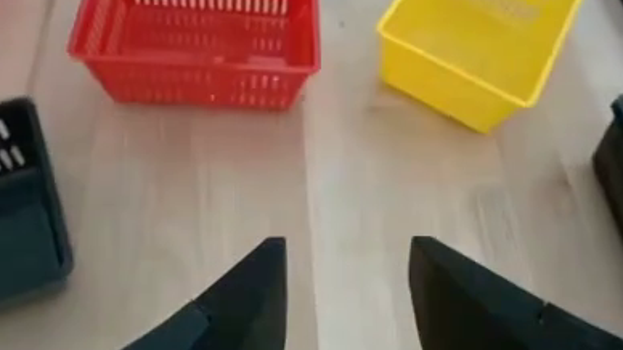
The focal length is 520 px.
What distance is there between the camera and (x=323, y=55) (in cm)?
39.4

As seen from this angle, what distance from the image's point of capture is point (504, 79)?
1.324 ft

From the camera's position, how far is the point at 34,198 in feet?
1.005

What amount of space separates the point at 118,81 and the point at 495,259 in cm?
26.2

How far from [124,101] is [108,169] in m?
0.053

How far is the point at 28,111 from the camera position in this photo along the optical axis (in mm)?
276

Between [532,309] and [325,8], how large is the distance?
0.379 m

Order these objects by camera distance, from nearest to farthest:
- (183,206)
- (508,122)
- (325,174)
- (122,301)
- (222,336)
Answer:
(222,336) < (122,301) < (183,206) < (325,174) < (508,122)

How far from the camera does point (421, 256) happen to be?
0.098 meters

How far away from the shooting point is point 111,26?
356 millimetres

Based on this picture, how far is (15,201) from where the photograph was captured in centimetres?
30.4

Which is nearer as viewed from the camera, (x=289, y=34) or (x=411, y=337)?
(x=411, y=337)

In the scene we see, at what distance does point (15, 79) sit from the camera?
34.8 centimetres

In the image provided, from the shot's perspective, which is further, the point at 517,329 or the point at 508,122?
the point at 508,122

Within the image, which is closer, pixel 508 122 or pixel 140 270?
pixel 140 270

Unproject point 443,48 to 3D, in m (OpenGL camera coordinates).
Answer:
(0.104, 0.100, -0.413)

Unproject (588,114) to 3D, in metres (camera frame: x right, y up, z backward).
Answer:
(0.209, 0.046, -0.398)

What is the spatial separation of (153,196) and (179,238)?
33 mm

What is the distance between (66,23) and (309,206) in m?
0.228

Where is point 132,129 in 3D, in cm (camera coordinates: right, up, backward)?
(-11.9, 3.0, -34.1)

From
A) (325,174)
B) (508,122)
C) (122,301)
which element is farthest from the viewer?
(508,122)

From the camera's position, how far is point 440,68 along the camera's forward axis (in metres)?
0.334

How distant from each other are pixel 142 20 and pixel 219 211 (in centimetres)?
16.6
